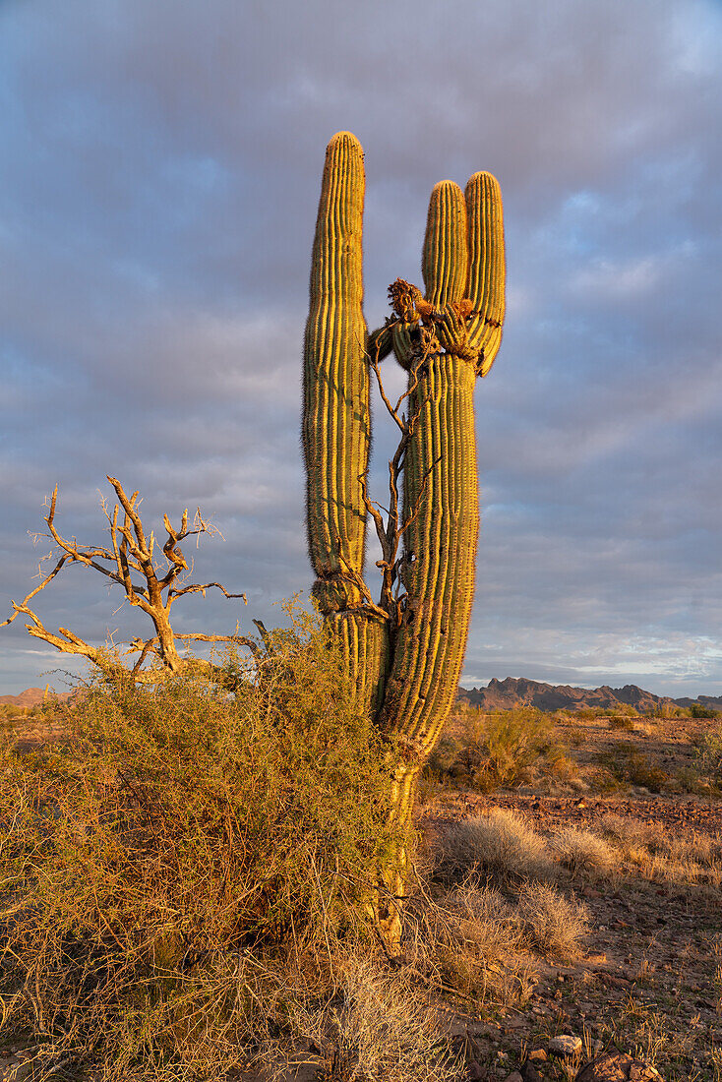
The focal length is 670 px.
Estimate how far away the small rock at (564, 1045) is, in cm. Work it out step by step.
Endpoints: (547, 1045), (582, 1045)
True span ≈ 23.5 cm
Apparent span = 582 - 547 = 35 px
Distance = focal length · true span / apparent span = 670 · 23.5 / 35 = 449.9 cm
